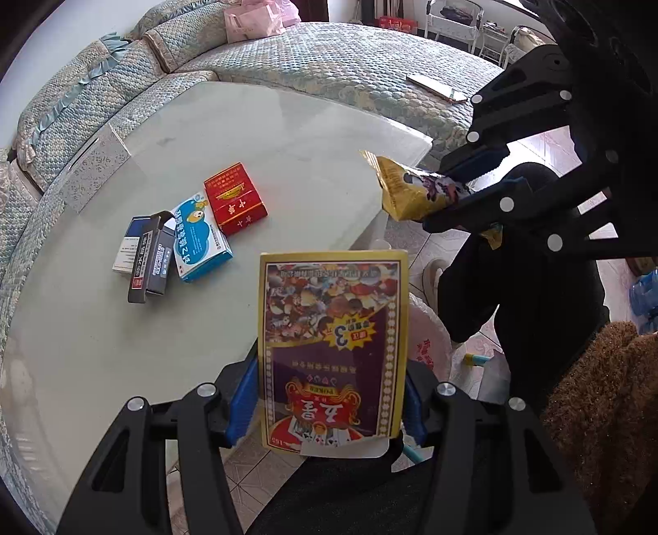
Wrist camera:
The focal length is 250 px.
Of the phone near 436,86 and point 278,341, which is a longer way from the camera? Answer: Farther: the phone near 436,86
How far is point 174,193 located from the phone near 436,86? Answer: ~66.2cm
Distance of point 269,417 from the lens? Answer: Roughly 9.3cm.
